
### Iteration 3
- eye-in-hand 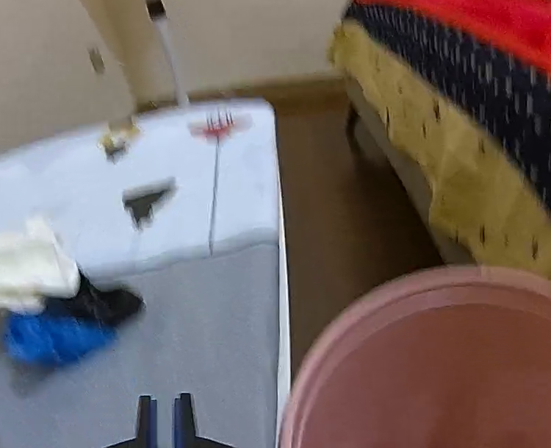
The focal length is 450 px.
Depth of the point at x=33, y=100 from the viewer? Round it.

Around 86 centimeters.

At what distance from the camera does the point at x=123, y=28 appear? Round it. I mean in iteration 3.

Around 143 centimeters.

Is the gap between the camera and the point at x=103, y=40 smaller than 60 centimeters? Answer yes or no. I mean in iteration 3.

No.


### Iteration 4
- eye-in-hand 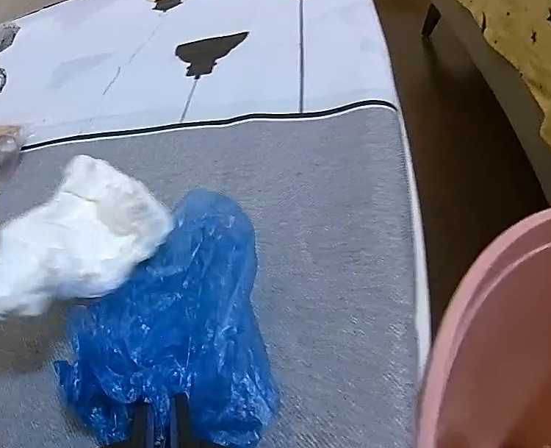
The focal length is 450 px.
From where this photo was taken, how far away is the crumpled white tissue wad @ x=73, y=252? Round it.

Around 13 centimeters.

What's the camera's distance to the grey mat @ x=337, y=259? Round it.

Around 16 centimeters.

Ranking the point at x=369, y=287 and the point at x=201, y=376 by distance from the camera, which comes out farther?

The point at x=369, y=287.

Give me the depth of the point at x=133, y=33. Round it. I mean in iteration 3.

Around 145 centimeters.


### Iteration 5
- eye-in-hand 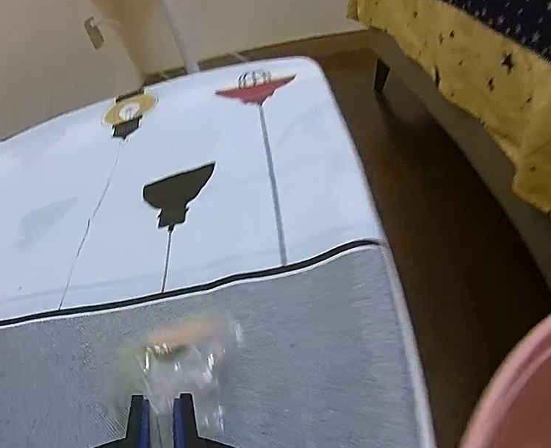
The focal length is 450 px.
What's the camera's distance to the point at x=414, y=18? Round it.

Around 69 centimeters.

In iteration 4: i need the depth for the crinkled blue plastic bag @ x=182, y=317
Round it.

Around 13 centimeters.

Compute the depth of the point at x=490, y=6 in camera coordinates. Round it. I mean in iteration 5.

Around 44 centimeters.

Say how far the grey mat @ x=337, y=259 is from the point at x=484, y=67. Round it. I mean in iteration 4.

Around 66 centimeters.

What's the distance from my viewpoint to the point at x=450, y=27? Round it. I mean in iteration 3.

Around 49 centimeters.

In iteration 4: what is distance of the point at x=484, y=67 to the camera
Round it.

Around 66 centimeters.

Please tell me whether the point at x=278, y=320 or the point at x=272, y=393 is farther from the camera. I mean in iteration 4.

The point at x=278, y=320.

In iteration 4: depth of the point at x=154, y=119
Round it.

Around 25 centimeters.

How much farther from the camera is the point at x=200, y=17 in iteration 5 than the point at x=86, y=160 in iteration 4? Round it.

118 centimeters.

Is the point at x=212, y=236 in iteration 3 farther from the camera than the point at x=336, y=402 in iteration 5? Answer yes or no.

Yes.

